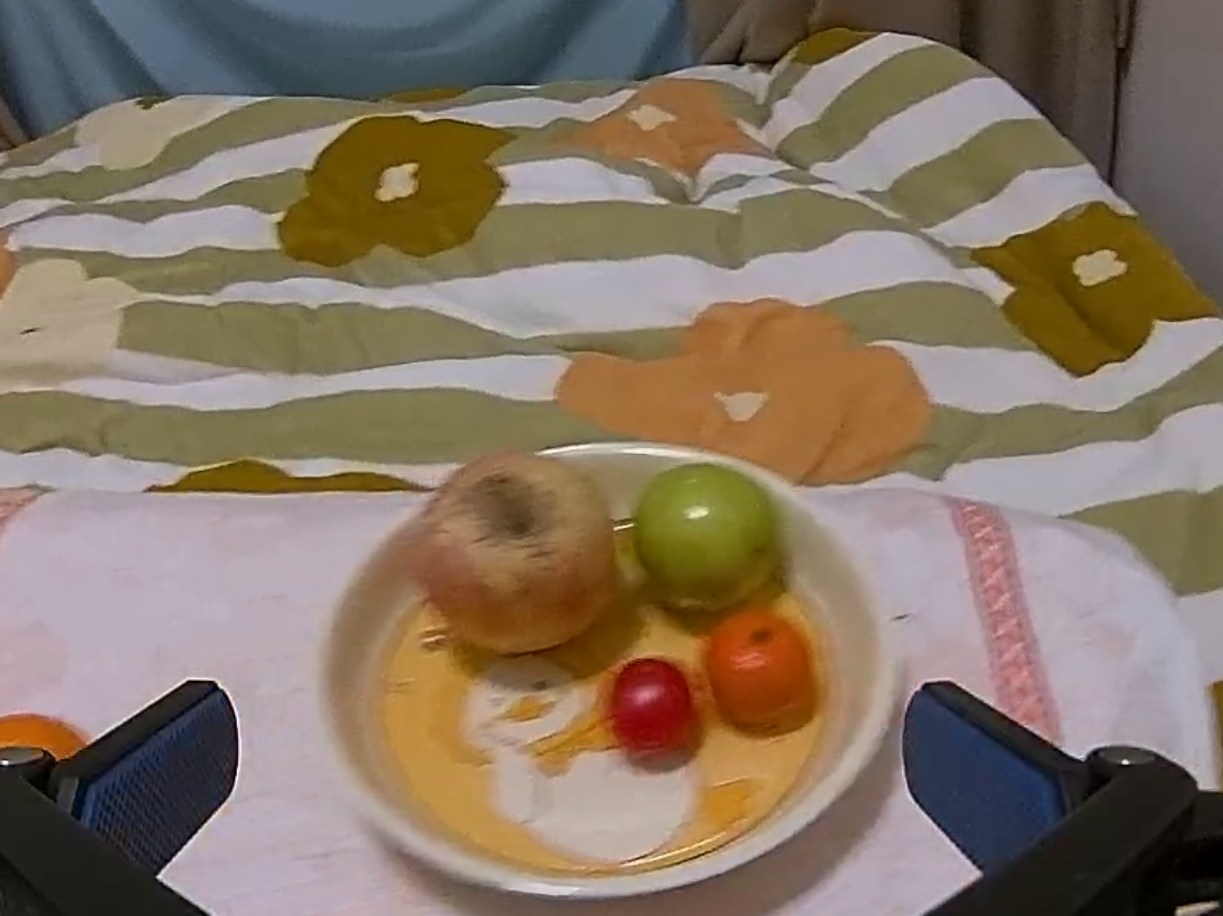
The physical width of the big apple at (520, 548) comes out to 7.1 centimeters.
Between the flowery bed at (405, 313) and the green apple at (709, 532), the one that comes first in depth is the green apple.
Measured from the camera, the red fruit is 33.0 centimeters away.
